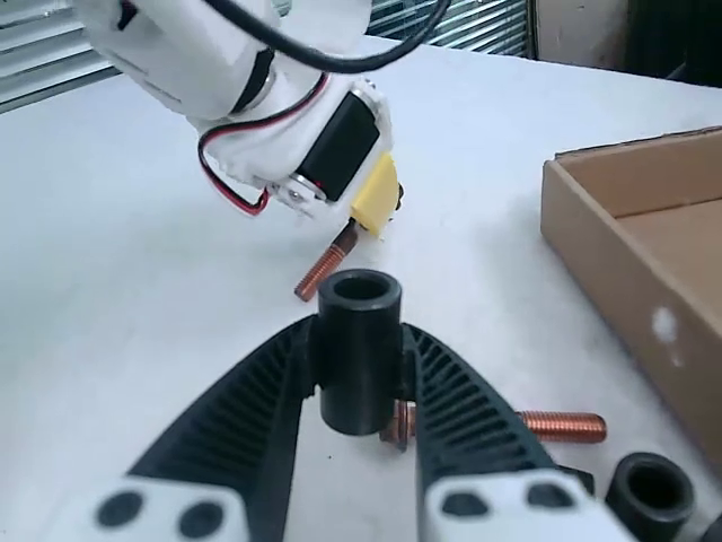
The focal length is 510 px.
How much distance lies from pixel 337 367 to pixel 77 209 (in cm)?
30.0

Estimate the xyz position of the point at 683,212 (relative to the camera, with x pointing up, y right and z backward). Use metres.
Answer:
(0.029, 0.155, -0.256)

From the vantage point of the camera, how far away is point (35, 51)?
54.6 cm

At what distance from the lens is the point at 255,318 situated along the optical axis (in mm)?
238

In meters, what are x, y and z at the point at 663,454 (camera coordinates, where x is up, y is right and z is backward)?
(-0.059, 0.094, -0.165)

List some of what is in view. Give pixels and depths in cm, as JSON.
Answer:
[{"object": "black sleeve", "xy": [361, 346], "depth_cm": 11.6}]

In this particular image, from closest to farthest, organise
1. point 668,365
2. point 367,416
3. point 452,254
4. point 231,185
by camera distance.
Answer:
point 367,416 → point 668,365 → point 452,254 → point 231,185

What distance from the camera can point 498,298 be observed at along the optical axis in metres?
0.230

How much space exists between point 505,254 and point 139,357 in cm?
17.8

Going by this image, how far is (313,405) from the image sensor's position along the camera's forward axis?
0.638 feet

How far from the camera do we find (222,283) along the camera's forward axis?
0.261 m

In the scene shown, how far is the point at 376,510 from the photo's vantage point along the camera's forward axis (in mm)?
160

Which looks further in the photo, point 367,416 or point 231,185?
point 231,185

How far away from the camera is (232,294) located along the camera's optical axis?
254 millimetres

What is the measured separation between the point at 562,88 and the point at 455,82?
3.67 inches

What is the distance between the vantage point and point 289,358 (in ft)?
0.362

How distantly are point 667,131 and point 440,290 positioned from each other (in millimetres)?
217

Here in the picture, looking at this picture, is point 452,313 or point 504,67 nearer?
point 452,313
